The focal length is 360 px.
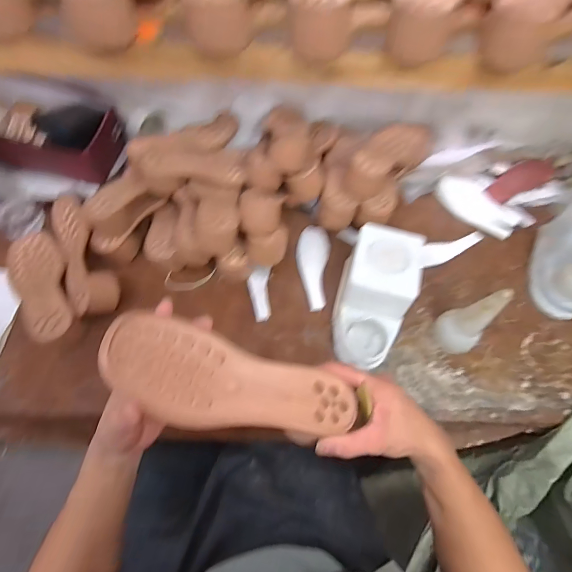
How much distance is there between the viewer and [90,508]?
36.2cm

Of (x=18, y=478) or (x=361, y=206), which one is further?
(x=18, y=478)

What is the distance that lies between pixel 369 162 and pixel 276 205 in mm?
175

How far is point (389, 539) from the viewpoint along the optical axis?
88.1 centimetres

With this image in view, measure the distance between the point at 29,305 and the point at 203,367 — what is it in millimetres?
409

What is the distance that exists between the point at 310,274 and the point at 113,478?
416 millimetres

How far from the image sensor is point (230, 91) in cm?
73.9

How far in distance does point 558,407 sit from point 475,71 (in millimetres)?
503

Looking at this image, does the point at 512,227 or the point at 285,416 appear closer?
the point at 285,416

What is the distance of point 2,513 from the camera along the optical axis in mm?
1137

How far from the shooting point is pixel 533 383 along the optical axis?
0.57 meters

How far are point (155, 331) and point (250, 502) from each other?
409mm

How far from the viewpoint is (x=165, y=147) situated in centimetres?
67.3

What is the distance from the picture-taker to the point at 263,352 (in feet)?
1.91

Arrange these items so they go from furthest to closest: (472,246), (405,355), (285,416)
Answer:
(472,246), (405,355), (285,416)

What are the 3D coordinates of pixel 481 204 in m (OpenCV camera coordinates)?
(0.394, -0.165, 0.724)

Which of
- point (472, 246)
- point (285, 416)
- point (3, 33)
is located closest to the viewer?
point (285, 416)

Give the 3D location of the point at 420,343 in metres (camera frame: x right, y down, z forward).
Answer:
(0.227, 0.098, 0.605)

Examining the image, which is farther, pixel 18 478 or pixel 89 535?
pixel 18 478

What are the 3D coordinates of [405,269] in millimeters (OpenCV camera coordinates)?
(178, -25, 535)

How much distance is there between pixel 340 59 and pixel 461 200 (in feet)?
1.43

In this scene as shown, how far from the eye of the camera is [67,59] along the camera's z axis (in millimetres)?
451

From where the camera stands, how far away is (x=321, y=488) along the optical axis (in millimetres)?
614
